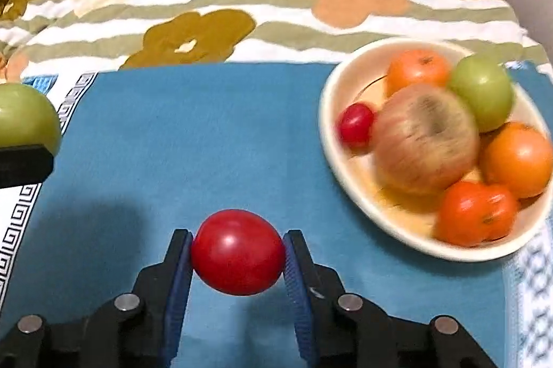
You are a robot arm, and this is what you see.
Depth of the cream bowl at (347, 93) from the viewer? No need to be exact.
24 cm

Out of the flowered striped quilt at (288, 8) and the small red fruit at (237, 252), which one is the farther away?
The flowered striped quilt

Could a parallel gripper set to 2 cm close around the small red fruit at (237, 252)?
No

